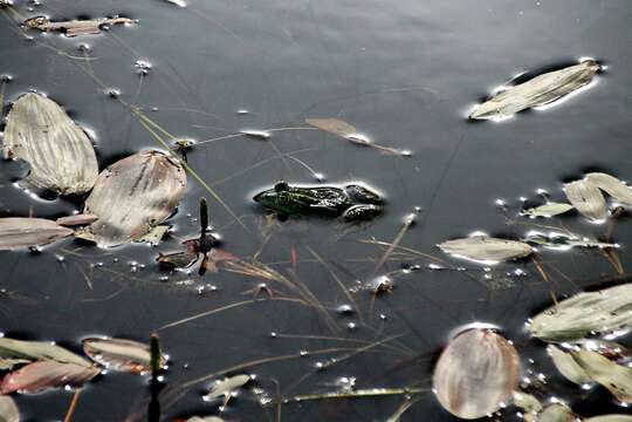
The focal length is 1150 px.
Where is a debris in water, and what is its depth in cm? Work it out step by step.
Location: (536, 92)
Edge pixels: (469, 117), (599, 67)
Apparent size = √((599 − 469)² + (117 − 67)²) = 139 px
Physical size ≈ 8.6 cm
Depth = focal length × physical size / apparent size = 1150 × 8.6 / 139 = 71.2 cm
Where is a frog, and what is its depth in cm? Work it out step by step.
Location: (321, 202)
Edge pixels: (253, 198), (382, 203)
Apparent size = √((382 − 253)² + (203 − 198)²) = 129 px
Physical size ≈ 7.1 cm
Depth = focal length × physical size / apparent size = 1150 × 7.1 / 129 = 63.3 cm
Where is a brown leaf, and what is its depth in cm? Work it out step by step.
Location: (134, 197)
Edge pixels: (83, 238), (178, 161)
Apparent size = √((178 − 83)² + (238 − 161)²) = 122 px
Physical size ≈ 6.7 cm
Depth = focal length × physical size / apparent size = 1150 × 6.7 / 122 = 63.2 cm
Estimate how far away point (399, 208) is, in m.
0.640
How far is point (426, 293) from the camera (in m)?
0.598
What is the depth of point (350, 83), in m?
0.719
